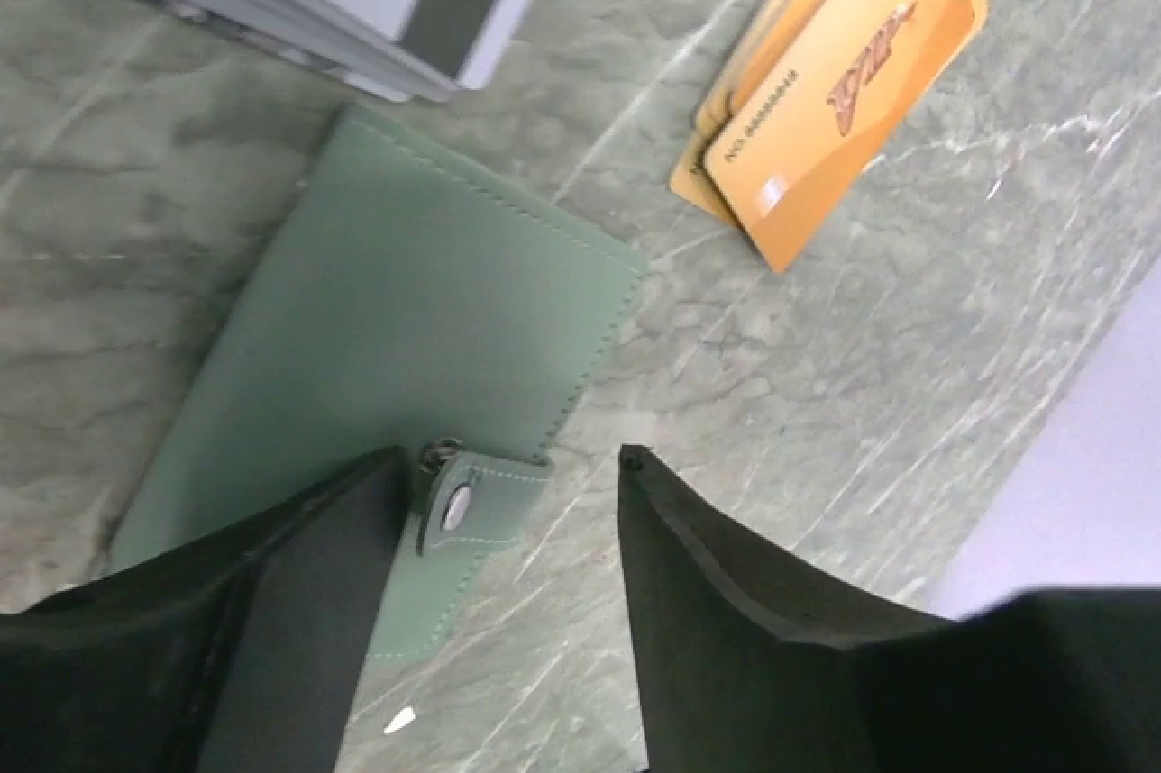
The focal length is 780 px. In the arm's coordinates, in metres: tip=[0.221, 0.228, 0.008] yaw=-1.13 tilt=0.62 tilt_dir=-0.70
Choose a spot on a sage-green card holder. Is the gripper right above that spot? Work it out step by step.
Sage-green card holder: at (404, 361)
Spot straight below the gripper: (476, 448)
Error right in the picture ≈ -0.008 m
Error up in the picture ≈ 0.017 m
Picture right, in the arm's axes = (cos(yaw), sin(yaw)) = (cos(-1.13), sin(-1.13)) = (0.427, -0.904)
Picture up, in the arm's axes = (-sin(yaw), cos(yaw)) = (0.904, 0.427)
Move = error right × picture right + error up × picture up = -0.008 × (0.427, -0.904) + 0.017 × (0.904, 0.427) = (0.012, 0.014) m
Target = tip + move = (0.221, 0.228) + (0.012, 0.014) = (0.233, 0.242) m
Length of the move = √(0.012² + 0.014²) = 0.018 m
Lined up (within 0.02 m)? 0.018 < 0.02, so yes
